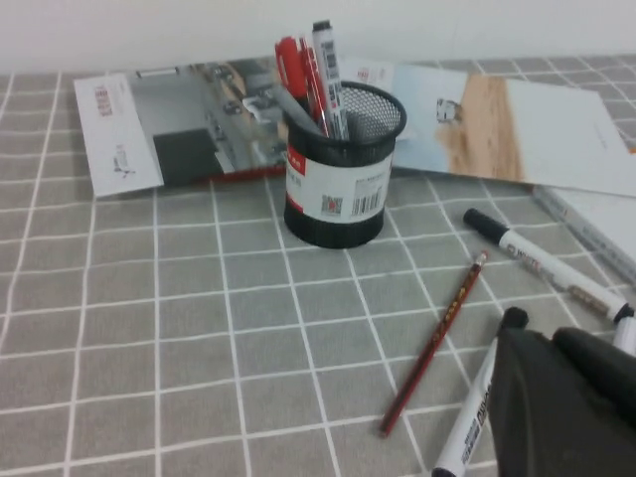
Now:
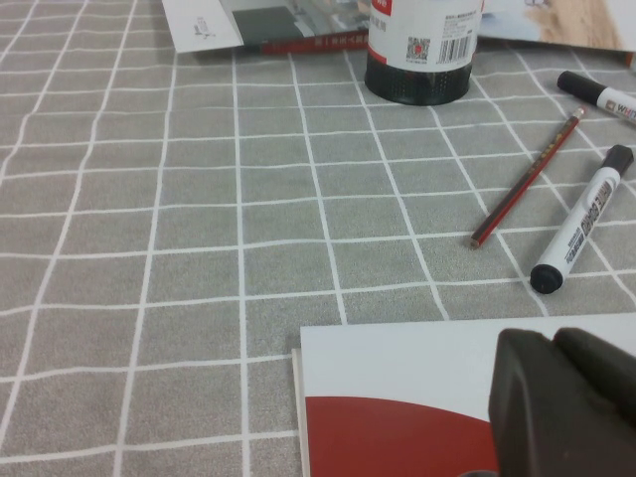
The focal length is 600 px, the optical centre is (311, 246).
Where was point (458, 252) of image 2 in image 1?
[367, 444]
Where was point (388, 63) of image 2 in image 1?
[304, 212]
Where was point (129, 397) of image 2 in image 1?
out of view
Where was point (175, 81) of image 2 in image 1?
[94, 224]
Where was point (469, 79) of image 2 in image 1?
[383, 214]
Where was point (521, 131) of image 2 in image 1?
[429, 281]
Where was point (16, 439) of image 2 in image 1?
out of view
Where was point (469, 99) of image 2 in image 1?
[383, 239]
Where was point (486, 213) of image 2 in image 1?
[394, 390]
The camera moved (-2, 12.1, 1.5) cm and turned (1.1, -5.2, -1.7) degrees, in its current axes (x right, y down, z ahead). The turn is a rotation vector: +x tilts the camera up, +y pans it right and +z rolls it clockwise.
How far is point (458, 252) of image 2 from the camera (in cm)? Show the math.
In image 1: (367, 444)
Lens distortion: small
With the camera's turn undone = (367, 444) rotated by (-1.1, 5.2, 1.7) degrees = (417, 462)
Parallax in y = 462 - 252 = 210 px
Pixels from centre = 462 - 246 = 216 px
Depth = (focal length · move down - pixels from centre · move ahead) / parallax = (600 · 12.1 - 216 · 1.5) / 210 = (7260 - 324) / 210 = 6936 / 210 = 33.0 cm
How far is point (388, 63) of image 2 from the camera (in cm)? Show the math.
In image 1: (304, 212)
Lens distortion: small
With the camera's turn undone = (304, 212) rotated by (-1.1, 5.2, 1.7) degrees = (359, 224)
Parallax in y = 224 - 63 = 161 px
Pixels from centre = 224 - 246 = -22 px
Depth = (focal length · move down - pixels from centre · move ahead) / parallax = (600 · 12.1 - (-22) · 1.5) / 161 = (7260 - (-33)) / 161 = 7293 / 161 = 45.3 cm
